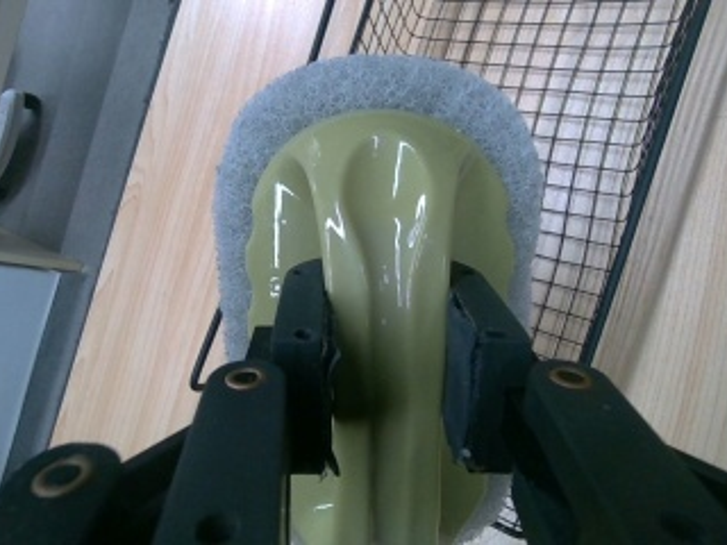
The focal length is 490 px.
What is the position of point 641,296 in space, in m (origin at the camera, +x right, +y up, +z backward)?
(0.137, -0.012, -0.252)

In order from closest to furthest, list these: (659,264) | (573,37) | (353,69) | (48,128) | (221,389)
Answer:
(221,389) < (353,69) < (659,264) < (573,37) < (48,128)

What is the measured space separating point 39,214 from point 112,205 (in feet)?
1.185

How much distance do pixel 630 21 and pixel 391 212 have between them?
254 millimetres

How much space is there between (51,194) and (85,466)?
1.788 m

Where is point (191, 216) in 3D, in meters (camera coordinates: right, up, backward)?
(-0.139, 0.045, -0.391)

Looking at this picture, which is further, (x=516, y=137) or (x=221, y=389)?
(x=516, y=137)

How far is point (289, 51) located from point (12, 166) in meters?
1.752

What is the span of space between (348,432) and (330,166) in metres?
0.049

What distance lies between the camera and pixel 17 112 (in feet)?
5.135

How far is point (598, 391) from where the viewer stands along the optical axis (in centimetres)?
7.0

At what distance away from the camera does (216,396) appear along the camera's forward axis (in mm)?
67

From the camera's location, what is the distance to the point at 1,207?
1647 millimetres

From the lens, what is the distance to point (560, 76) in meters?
0.281

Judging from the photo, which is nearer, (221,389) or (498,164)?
(221,389)

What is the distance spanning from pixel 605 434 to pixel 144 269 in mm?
410

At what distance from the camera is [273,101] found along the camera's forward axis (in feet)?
0.345

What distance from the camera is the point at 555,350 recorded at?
265 mm

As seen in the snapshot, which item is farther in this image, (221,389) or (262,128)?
(262,128)

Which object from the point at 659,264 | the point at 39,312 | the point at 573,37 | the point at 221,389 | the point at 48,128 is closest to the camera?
the point at 221,389

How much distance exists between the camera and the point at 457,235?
10.7 centimetres

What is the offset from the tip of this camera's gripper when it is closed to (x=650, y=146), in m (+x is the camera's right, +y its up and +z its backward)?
(0.100, 0.052, -0.067)

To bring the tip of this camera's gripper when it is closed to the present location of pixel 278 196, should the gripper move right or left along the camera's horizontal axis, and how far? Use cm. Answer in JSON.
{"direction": "left", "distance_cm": 2.1}

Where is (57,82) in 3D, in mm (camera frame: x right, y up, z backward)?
(-1036, 643, -1592)

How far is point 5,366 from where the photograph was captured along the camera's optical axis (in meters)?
1.230

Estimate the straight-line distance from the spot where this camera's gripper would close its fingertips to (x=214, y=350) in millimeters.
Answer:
280

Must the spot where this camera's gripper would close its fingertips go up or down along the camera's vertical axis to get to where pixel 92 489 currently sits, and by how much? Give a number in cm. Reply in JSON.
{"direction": "down", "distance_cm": 1.7}
